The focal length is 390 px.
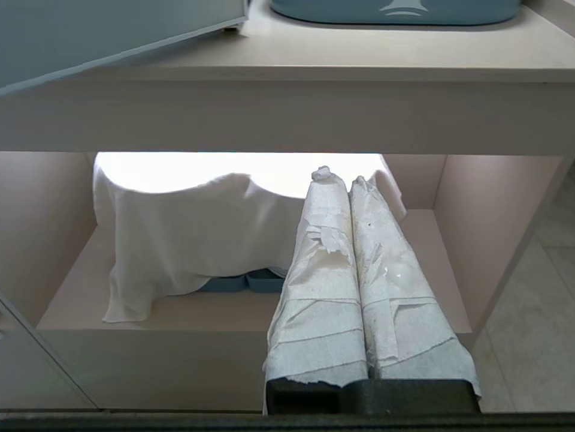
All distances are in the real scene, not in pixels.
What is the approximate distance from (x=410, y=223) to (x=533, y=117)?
0.537m

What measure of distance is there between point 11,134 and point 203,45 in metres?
0.243

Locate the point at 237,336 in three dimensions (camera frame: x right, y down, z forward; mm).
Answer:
(-94, 229, 748)

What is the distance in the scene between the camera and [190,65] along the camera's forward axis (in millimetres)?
391

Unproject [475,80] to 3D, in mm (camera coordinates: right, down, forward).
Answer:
(189, -136, 377)

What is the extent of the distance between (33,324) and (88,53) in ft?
1.989

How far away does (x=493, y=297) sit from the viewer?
62.8 centimetres

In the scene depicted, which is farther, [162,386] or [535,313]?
[535,313]

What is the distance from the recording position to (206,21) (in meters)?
0.416

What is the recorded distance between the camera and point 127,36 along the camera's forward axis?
372 millimetres

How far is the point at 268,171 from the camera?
65.6 cm

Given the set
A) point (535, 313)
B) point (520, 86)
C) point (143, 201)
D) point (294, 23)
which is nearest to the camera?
point (520, 86)

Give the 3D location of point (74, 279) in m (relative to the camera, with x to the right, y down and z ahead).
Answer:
(-0.440, 0.131, 0.836)

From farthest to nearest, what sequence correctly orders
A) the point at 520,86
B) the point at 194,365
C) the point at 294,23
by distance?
the point at 194,365 > the point at 294,23 > the point at 520,86

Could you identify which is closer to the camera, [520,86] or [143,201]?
[520,86]

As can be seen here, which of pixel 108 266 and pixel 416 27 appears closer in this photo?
pixel 416 27

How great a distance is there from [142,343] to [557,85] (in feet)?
2.573

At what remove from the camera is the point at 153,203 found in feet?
2.168

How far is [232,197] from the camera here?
66.2 cm

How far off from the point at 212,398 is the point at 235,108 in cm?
75.9

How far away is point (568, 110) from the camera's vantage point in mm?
400

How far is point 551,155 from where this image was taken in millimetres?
442

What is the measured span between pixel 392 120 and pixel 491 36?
158 mm
